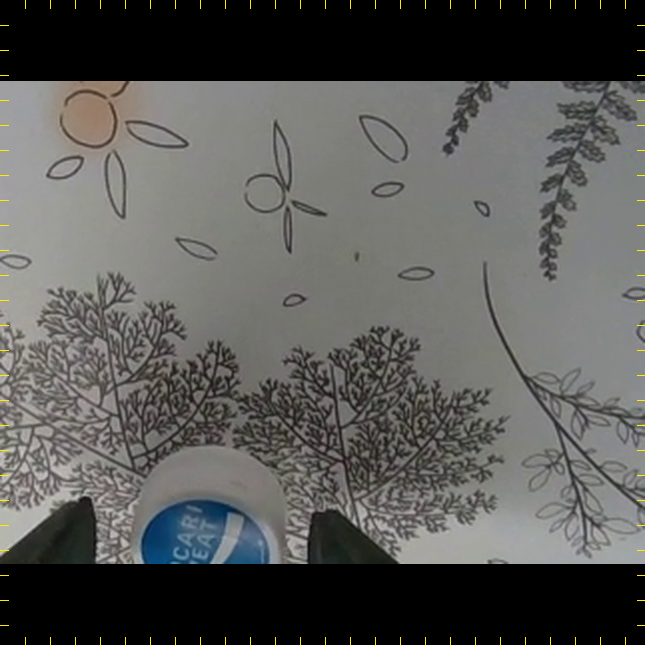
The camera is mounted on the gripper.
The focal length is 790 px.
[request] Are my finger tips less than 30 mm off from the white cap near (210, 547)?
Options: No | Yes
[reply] Yes
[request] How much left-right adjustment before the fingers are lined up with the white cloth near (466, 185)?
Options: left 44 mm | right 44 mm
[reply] right 44 mm
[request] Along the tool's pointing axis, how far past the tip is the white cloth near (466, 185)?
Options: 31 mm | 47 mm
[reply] 31 mm
